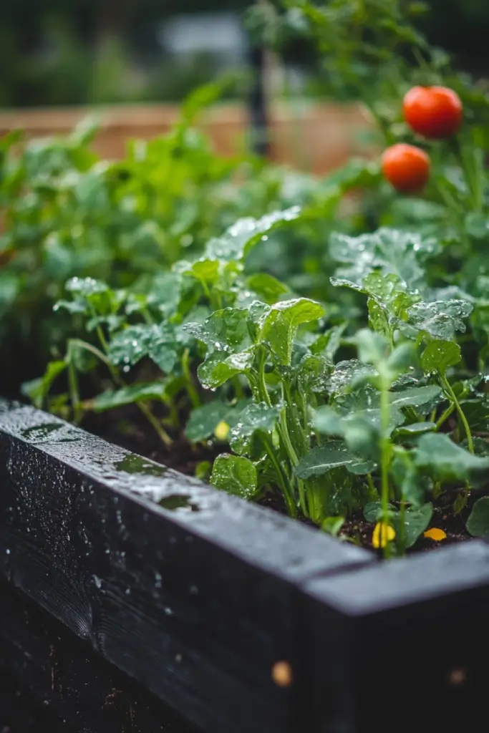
- Range to the red tomato seen at (432, 112)? Roughly is fine. Tell me briefly.
- Roughly 126 cm.
- I'd like to know the width of the red tomato seen at (432, 112). Roughly is fine. Tell me briefly.
- Just about 6 cm.
- Along whichever side is longest, how long is the green stem seen at (385, 458)? Roughly is fine. Answer in a sentence.
- It's 12 cm long.
- Which is closer to the camera if you compare the dew-covered leaf seen at (384, 255) and the green stem seen at (385, 458)? Answer in a sentence.
- The green stem is closer to the camera.
